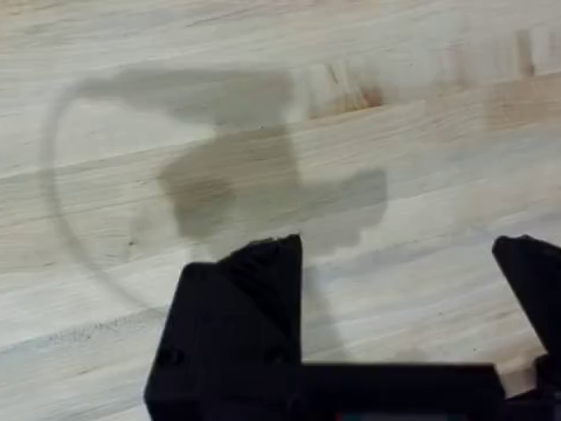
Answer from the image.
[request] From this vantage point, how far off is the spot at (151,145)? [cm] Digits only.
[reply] 37
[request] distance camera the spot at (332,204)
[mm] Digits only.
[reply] 405
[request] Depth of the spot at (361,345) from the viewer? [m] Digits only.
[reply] 0.44
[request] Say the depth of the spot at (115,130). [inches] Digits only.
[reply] 14
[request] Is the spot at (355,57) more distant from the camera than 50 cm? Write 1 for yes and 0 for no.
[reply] 0
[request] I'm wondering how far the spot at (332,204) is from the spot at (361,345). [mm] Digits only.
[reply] 155
